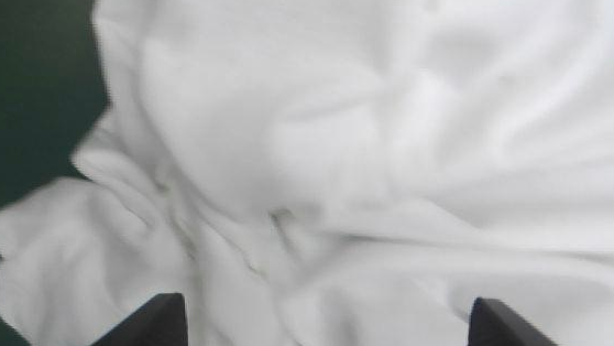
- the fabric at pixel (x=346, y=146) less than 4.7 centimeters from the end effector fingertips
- no
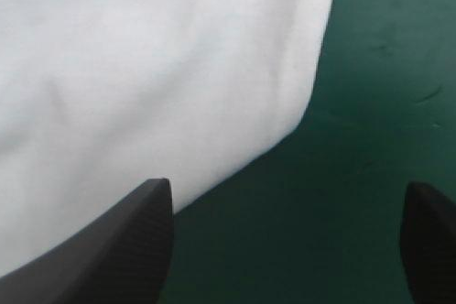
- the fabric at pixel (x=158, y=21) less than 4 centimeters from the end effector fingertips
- no
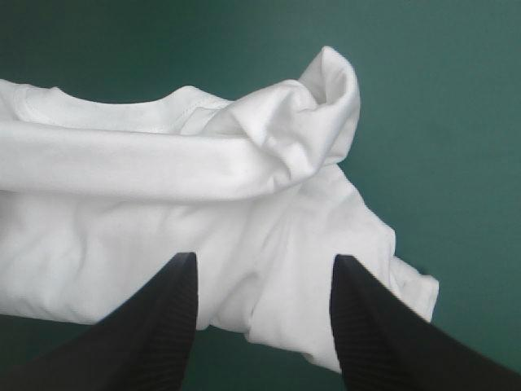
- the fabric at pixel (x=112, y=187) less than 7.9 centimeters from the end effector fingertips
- no
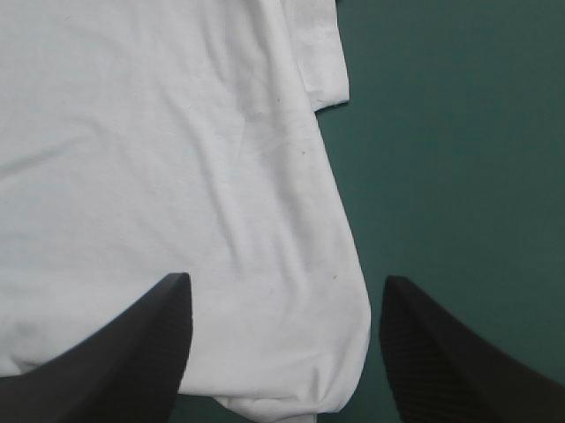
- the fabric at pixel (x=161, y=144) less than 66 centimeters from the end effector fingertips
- yes
